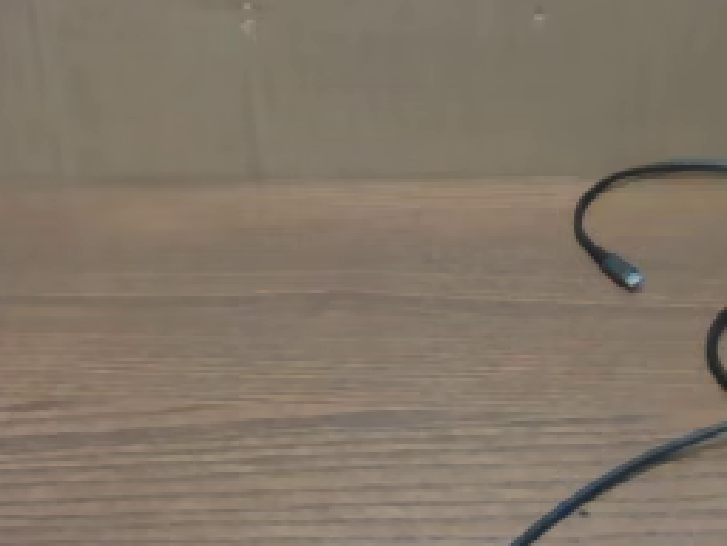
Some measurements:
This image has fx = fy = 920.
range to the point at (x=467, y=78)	60 centimetres
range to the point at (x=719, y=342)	44 centimetres
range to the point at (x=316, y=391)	43 centimetres
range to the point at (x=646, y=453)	37 centimetres
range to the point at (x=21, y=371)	47 centimetres
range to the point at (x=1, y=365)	47 centimetres
